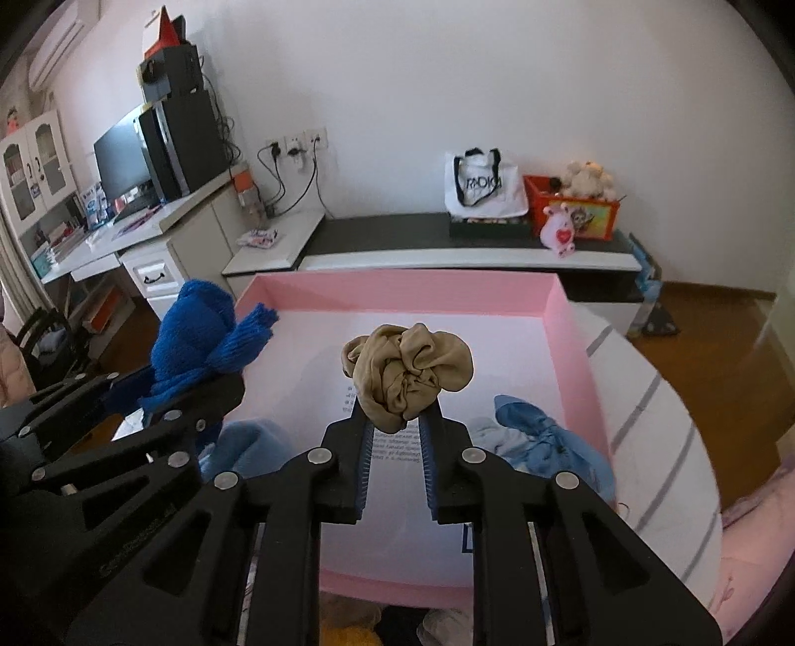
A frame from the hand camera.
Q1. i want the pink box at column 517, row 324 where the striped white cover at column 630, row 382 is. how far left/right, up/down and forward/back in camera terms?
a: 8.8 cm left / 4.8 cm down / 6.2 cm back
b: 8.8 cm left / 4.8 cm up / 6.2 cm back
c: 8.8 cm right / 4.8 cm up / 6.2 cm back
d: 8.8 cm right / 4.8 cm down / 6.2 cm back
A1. d

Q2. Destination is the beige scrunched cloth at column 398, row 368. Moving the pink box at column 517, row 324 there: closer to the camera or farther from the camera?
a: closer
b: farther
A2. a

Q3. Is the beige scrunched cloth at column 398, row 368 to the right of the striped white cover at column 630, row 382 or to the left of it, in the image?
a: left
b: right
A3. a

